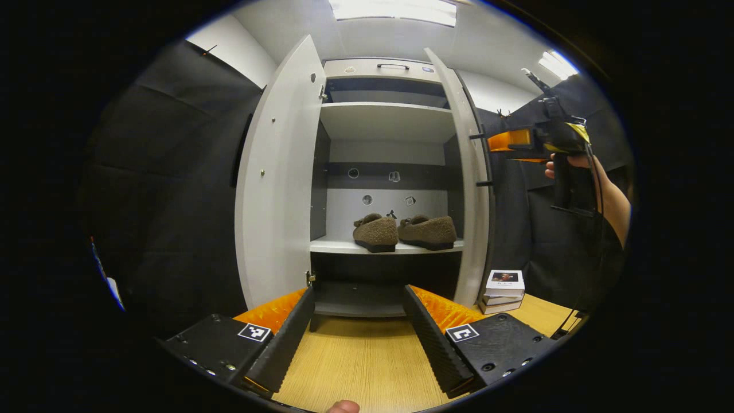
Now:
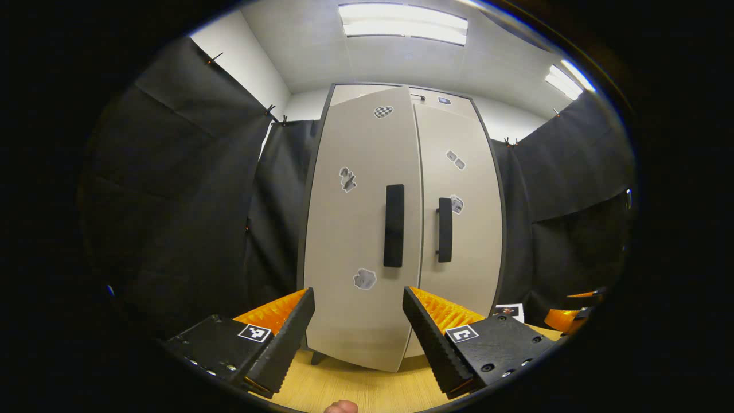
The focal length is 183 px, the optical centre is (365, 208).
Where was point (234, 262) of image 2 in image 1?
[233, 233]
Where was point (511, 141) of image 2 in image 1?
[504, 112]
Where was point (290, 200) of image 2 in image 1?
hidden
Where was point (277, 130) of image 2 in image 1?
hidden
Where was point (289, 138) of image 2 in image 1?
hidden
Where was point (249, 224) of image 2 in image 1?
hidden
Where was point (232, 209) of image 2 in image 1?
[231, 183]
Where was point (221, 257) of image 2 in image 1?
[220, 228]
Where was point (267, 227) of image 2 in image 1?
hidden
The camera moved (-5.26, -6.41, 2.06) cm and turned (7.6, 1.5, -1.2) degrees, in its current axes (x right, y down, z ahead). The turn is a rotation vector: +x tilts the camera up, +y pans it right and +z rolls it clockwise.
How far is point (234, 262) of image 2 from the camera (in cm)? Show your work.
In image 1: (233, 233)
Lens distortion: too large to triangulate
Depth by eye ≈ 63.2 cm
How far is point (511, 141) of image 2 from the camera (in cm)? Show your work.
In image 1: (504, 112)
Lens distortion: too large to triangulate
Depth by eye ≈ 104.9 cm
